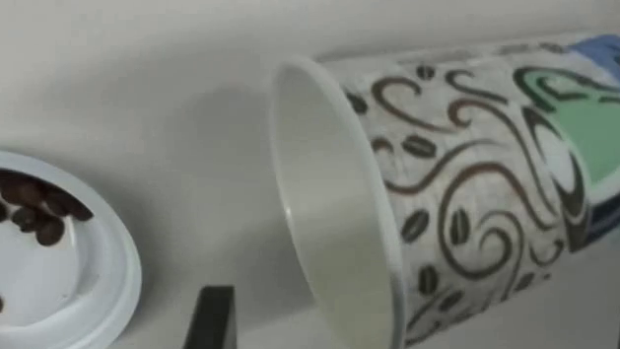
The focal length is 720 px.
1. How far away does the surface at (99, 100) sit from the point where this was shot (inches)?
~8.5 inches
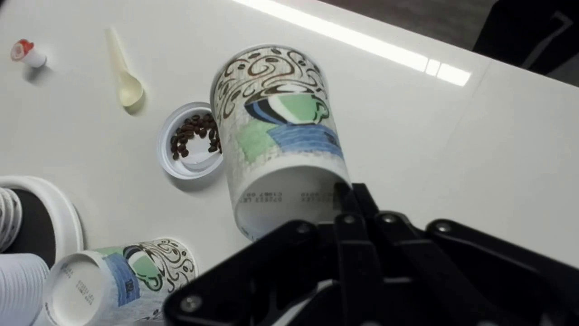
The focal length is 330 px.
2. How far away does the coffee beans at (187, 129) sit from the point where this was shot (inches)?
~15.7 inches
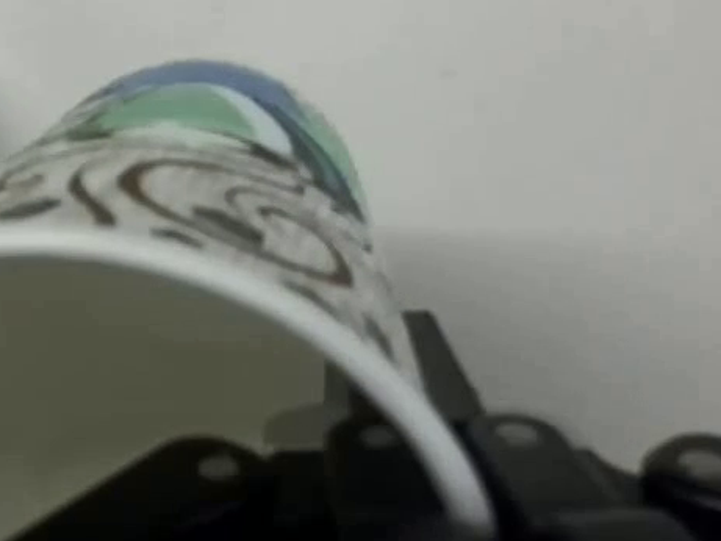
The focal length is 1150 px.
3. How far away does the surface at (64, 3) sit from the point where this was shot (inches)?
~11.6 inches
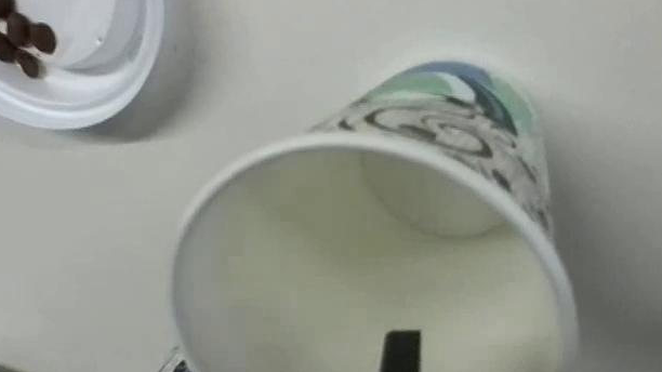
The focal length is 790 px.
4. How far away does the surface at (224, 77) sit from the point where this was shot (inches)?
~11.1 inches
